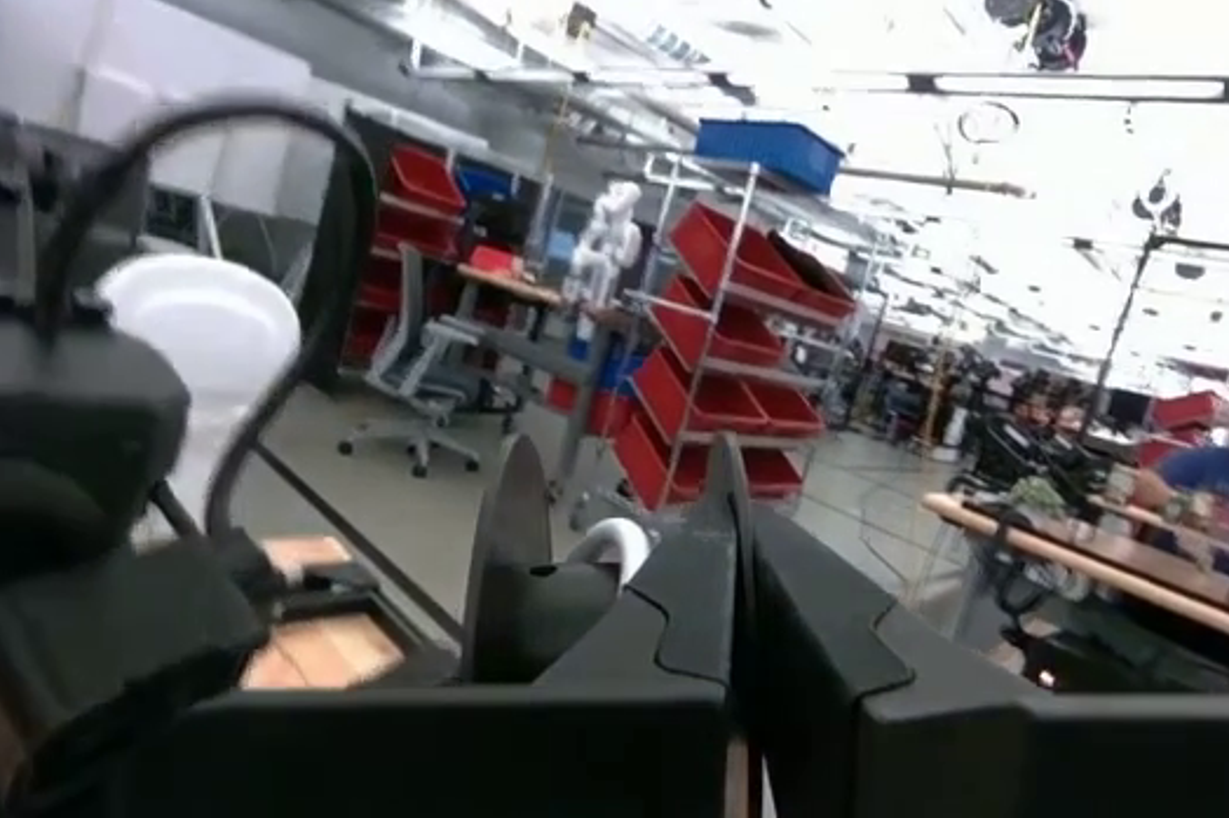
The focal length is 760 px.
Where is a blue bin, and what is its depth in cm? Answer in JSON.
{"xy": [784, 146], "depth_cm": 307.3}
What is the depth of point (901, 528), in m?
4.64
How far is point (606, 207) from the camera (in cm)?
350.4
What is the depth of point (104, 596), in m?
0.18
